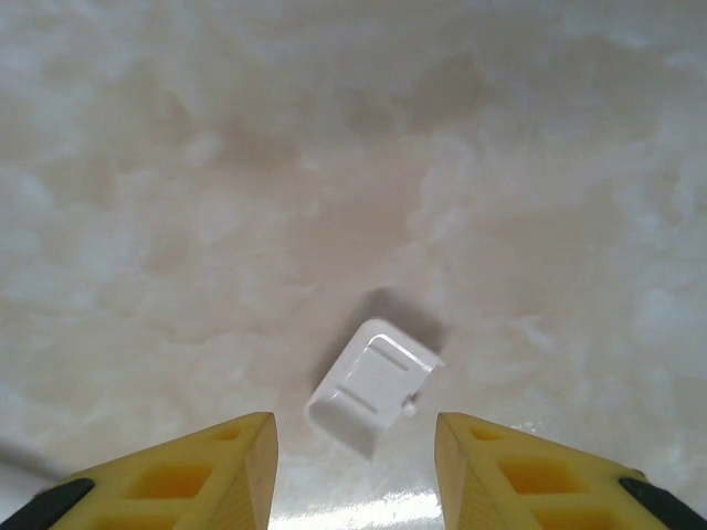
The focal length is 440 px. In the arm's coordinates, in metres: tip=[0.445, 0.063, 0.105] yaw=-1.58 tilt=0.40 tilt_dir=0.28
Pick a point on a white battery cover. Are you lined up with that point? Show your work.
White battery cover: at (373, 387)
Spot straight below the gripper: (380, 337)
Offset right in the picture ≈ -0.003 m
Offset up in the picture ≈ -0.022 m
Picture right, in the arm's axes = (cos(yaw), sin(yaw)) = (cos(-1.58), sin(-1.58)) = (-0.009, -1.000)
Picture up, in the arm's axes = (-sin(yaw), cos(yaw)) = (1.000, -0.009)
Move = offset right × picture right + offset up × picture up = -0.003 × (-0.009, -1.000) + (-0.022) × (1.000, -0.009) = (-0.022, 0.003) m
Target = tip + move = (0.445, 0.063) + (-0.022, 0.003) = (0.423, 0.066) m
Distance to move = √((-0.022)² + 0.003²) = 0.022 m
Lined up (within 0.02 m)? 0.022 ≥ 0.02, so no
